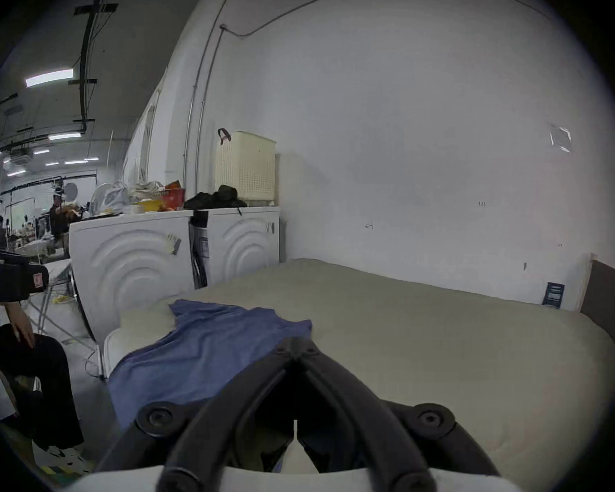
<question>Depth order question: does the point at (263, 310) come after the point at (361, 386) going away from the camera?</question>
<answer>Yes</answer>
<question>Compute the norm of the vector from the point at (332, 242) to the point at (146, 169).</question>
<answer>Roughly 251.6cm.</answer>
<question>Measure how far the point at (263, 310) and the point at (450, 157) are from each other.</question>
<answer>About 116.2cm apart.</answer>
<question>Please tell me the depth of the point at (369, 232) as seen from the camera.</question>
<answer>The point at (369, 232) sits about 113.8cm away.</answer>
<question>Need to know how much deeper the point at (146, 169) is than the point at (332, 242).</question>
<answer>Looks like 57.2cm.</answer>
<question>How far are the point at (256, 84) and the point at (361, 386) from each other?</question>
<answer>That's roughly 219.4cm.</answer>
